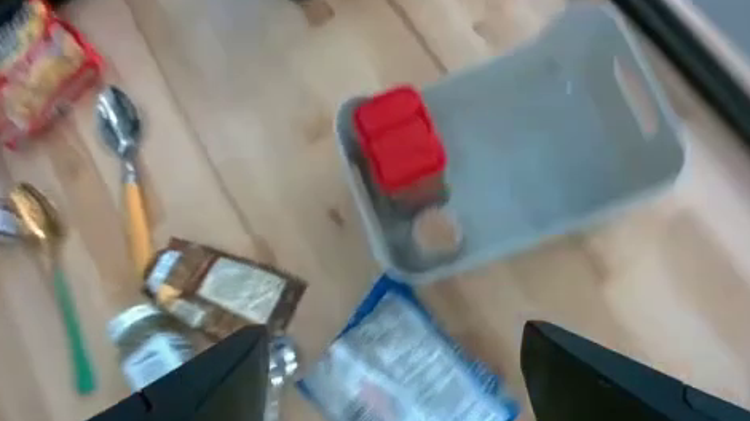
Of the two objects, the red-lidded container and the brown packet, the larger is the brown packet.
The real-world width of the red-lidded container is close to 4.6 cm.
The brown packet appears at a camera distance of 42.4 cm.
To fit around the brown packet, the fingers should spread 6.9 cm.
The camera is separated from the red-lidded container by 33.6 cm.
